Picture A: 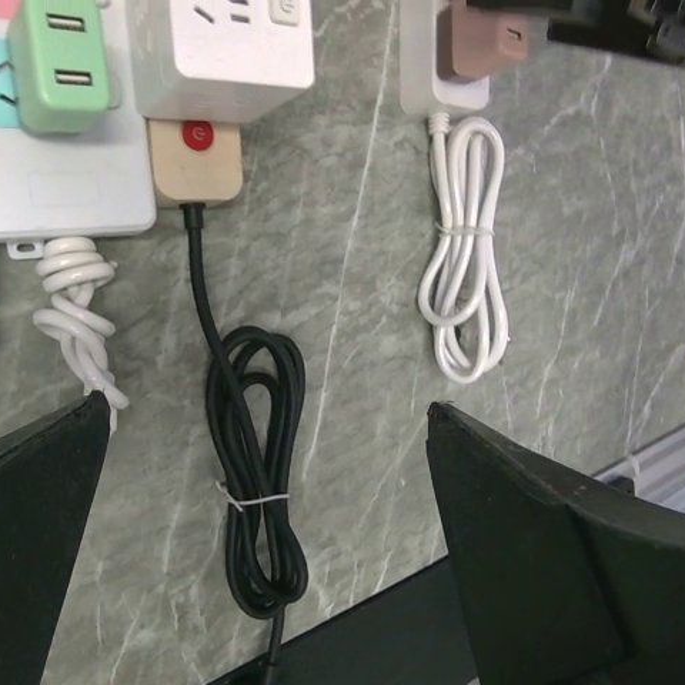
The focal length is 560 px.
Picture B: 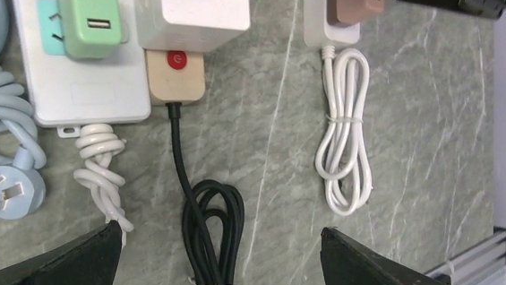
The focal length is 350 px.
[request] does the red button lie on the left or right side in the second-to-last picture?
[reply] Left.
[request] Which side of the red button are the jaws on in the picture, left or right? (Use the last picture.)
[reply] Right.
